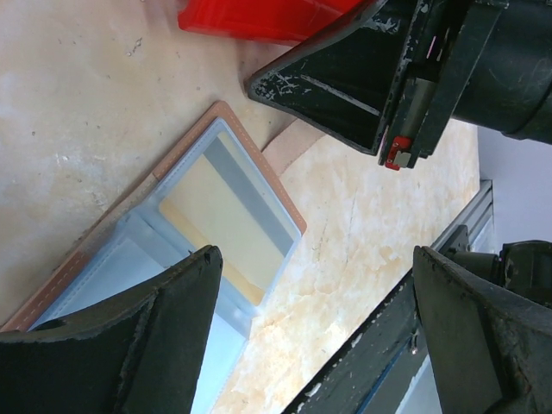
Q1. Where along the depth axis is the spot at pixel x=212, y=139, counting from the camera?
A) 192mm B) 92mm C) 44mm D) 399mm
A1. A

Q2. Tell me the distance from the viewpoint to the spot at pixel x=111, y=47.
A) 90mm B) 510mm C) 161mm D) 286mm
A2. C

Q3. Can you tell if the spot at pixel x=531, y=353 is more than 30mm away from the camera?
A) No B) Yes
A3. B

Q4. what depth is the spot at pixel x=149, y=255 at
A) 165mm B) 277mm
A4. A

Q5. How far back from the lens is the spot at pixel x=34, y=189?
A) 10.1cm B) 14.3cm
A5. B

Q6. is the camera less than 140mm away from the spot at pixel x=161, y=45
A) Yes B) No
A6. B

